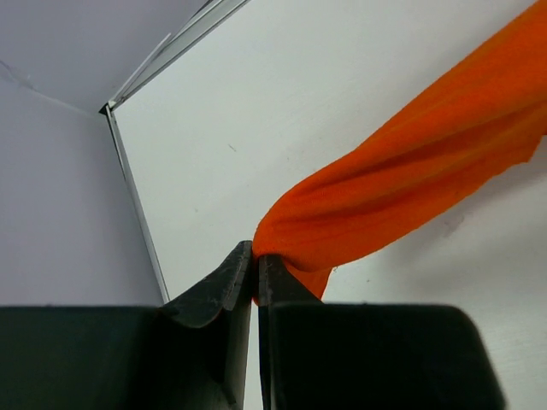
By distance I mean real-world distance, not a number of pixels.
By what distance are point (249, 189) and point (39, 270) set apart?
298mm

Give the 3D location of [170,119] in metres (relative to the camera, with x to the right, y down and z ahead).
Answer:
(-0.162, -0.149, 0.544)

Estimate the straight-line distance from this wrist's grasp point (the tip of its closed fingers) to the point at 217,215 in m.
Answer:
0.347

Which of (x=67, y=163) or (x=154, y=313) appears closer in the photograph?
(x=154, y=313)

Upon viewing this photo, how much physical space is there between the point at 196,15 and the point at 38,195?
1.213 feet

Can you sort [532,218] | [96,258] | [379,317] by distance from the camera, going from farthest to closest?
[96,258] > [532,218] > [379,317]

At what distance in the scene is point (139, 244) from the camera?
60.0 centimetres

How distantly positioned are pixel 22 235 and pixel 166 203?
19.3cm

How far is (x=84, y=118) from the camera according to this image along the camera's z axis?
0.625 m

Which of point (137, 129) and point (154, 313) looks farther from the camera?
point (137, 129)

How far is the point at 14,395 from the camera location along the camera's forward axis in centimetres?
2.9

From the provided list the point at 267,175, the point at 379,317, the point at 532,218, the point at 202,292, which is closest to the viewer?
the point at 379,317

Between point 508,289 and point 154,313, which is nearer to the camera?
point 154,313

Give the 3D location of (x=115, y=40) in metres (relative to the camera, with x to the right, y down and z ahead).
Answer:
(-0.248, -0.273, 0.531)

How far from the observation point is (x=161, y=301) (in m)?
0.581

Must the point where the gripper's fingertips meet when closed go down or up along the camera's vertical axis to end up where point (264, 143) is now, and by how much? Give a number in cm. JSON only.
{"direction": "up", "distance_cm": 10.9}

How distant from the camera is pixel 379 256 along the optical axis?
1.263 feet

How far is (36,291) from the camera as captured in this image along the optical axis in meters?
0.419

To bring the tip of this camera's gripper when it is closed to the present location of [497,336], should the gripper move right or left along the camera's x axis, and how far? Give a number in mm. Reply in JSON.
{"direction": "right", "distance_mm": 28}

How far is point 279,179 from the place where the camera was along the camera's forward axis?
0.448 meters

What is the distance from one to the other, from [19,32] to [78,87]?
0.126 metres

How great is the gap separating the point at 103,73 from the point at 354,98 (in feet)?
1.450

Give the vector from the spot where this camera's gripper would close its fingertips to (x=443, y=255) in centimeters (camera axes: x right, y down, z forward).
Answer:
(19.1, 3.2, 20.7)

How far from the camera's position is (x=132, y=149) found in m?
0.580

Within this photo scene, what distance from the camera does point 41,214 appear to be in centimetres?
47.0

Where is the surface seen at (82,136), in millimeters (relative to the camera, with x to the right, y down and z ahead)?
(-340, -134, 600)

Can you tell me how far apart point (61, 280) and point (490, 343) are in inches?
20.73
